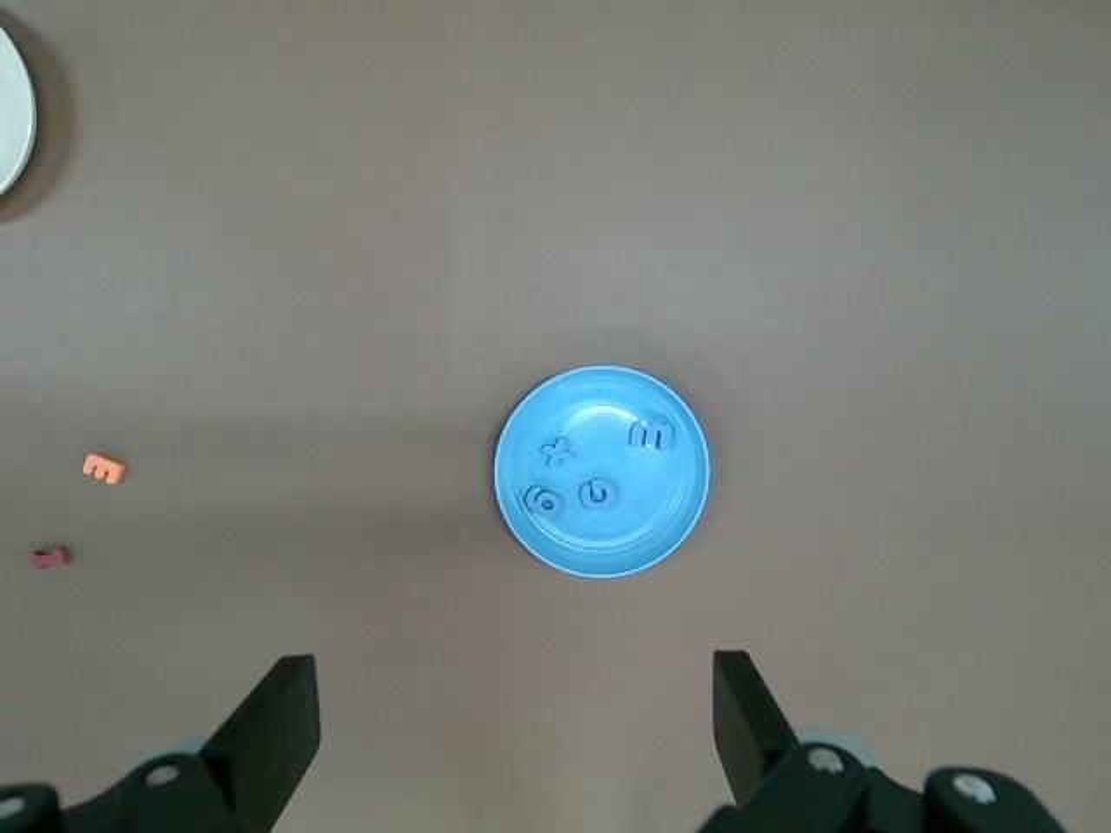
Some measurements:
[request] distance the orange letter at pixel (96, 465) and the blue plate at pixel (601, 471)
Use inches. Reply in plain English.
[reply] The direct distance between the orange letter at pixel (96, 465) and the blue plate at pixel (601, 471) works out to 18.7in.
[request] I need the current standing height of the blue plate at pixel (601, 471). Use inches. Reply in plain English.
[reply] As it sits, the blue plate at pixel (601, 471) is 0.7in tall.
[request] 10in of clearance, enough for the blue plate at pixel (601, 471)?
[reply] yes
